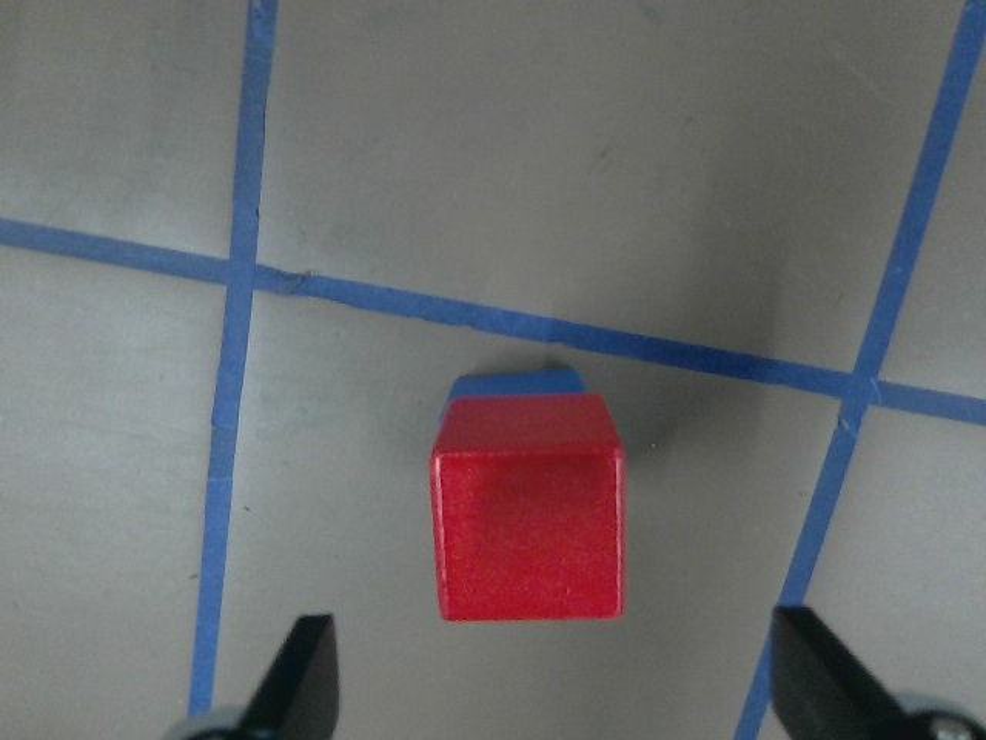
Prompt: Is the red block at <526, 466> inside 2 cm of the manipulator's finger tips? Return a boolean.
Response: false

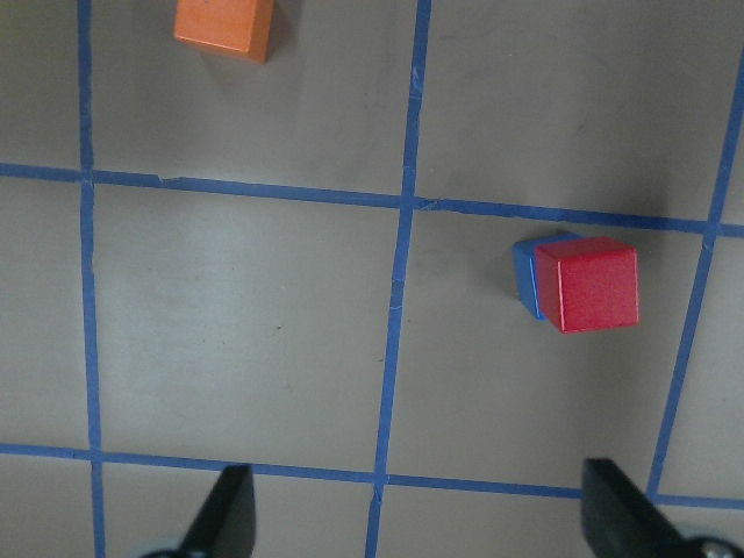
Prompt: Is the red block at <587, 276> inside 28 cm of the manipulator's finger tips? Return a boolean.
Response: true

